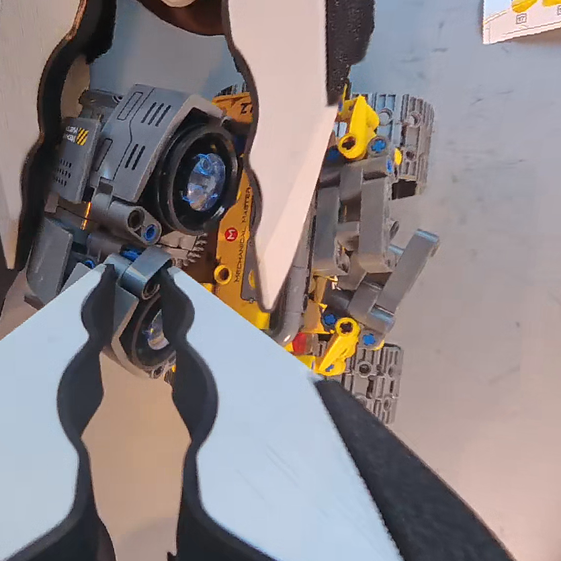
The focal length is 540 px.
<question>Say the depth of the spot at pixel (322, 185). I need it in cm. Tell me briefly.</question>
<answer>21.2 cm or so.</answer>
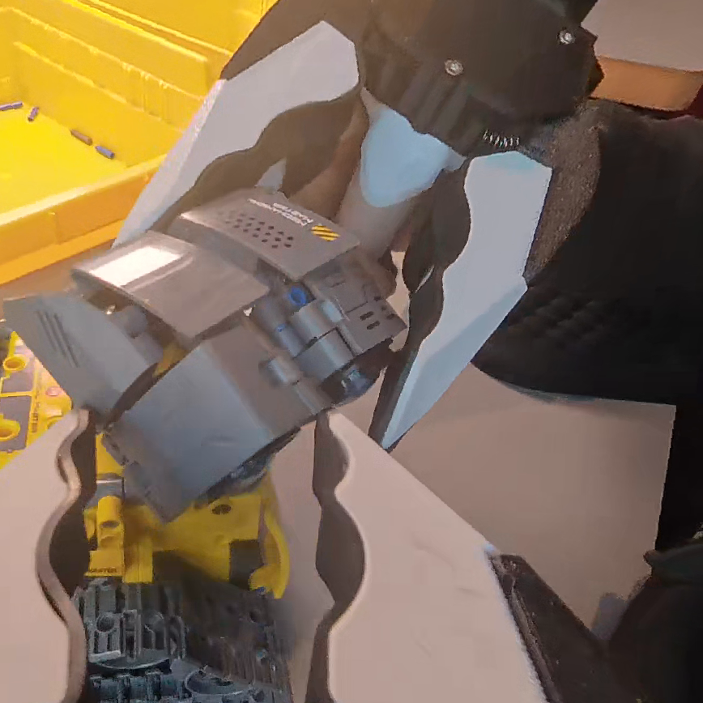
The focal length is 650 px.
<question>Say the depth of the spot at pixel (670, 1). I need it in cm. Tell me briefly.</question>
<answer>84.0 cm or so.</answer>
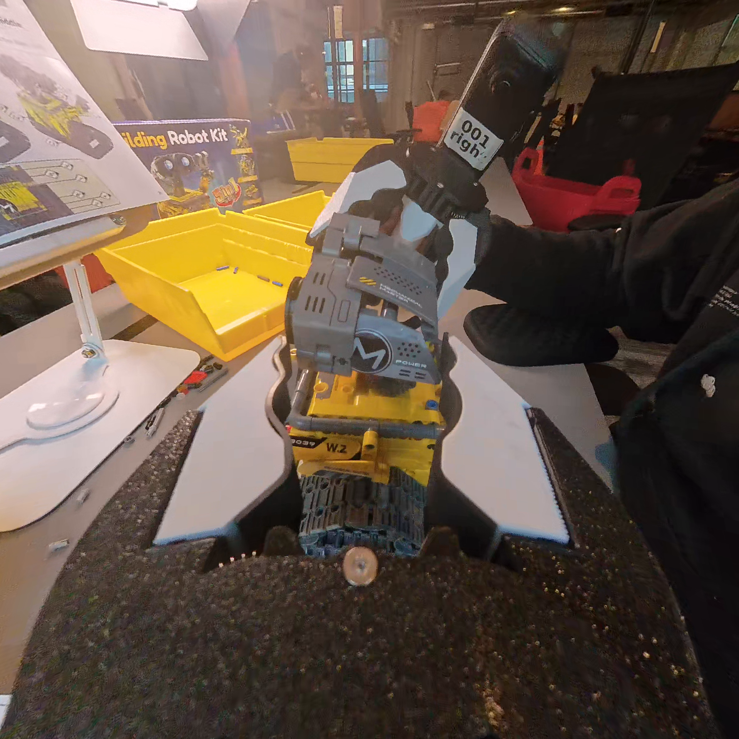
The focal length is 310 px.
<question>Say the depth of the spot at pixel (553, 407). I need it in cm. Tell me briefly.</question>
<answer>32.5 cm or so.</answer>
